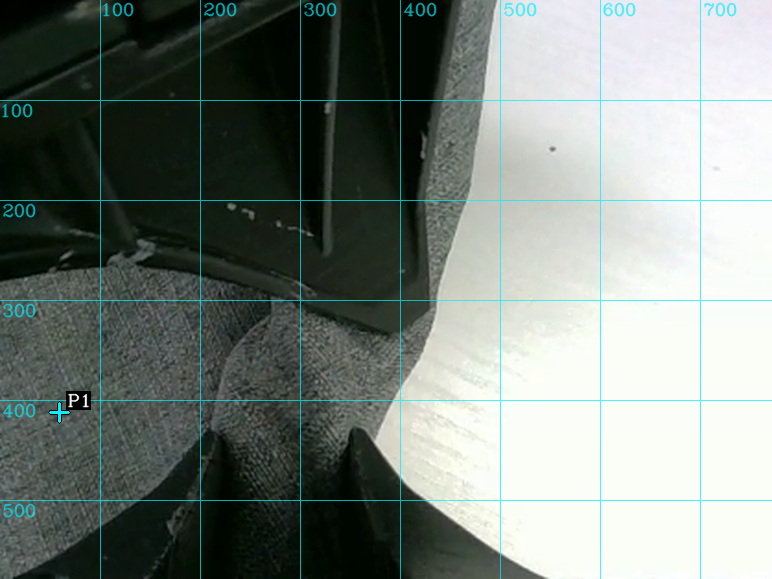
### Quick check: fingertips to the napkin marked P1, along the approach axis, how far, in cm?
2.1 cm

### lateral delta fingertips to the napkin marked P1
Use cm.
Left: 5.4 cm

